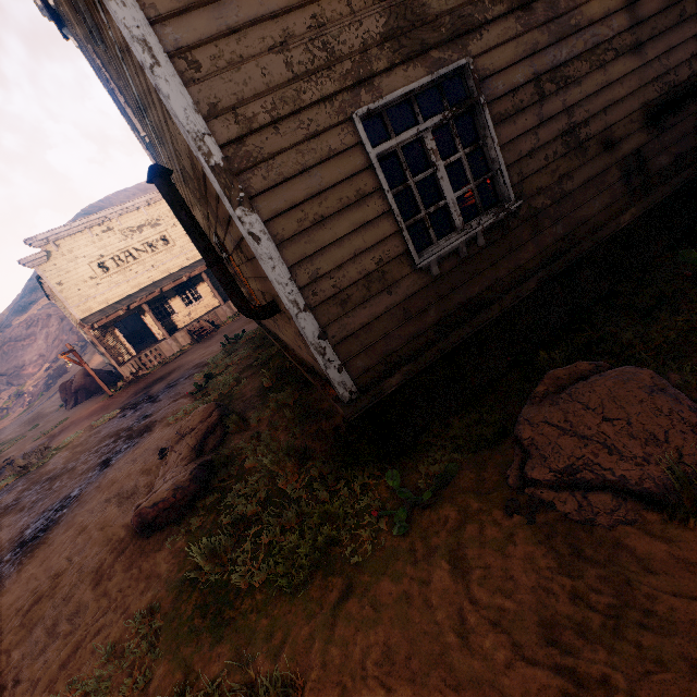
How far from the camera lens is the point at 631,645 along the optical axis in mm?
1923

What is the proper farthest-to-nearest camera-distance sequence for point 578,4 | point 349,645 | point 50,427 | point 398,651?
point 50,427 > point 578,4 > point 349,645 > point 398,651

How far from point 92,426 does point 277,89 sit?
16.1 m

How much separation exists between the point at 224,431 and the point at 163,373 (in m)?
12.2

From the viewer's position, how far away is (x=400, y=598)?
2711 mm

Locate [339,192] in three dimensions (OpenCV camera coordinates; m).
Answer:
(-0.08, -1.43, 3.19)

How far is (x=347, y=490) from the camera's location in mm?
4004

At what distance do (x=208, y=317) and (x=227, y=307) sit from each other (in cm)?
134

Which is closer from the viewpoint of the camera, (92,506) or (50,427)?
(92,506)

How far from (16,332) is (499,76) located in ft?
213

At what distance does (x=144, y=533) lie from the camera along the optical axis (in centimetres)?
515

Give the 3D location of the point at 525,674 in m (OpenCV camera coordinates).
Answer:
(1.02, 1.88, 2.01)

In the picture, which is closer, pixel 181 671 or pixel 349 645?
pixel 349 645

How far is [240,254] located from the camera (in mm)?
4516

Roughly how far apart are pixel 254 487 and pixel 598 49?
22.2 ft

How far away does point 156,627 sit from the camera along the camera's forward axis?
11.4ft

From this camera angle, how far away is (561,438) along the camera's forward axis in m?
3.07

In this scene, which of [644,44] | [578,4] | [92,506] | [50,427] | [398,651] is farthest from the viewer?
[50,427]

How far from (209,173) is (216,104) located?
508mm

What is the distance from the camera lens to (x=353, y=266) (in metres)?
3.37

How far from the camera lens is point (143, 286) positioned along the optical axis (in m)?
21.9

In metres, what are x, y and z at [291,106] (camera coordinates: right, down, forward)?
(-0.48, -2.02, 2.91)

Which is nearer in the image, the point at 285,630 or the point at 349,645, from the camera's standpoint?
the point at 349,645
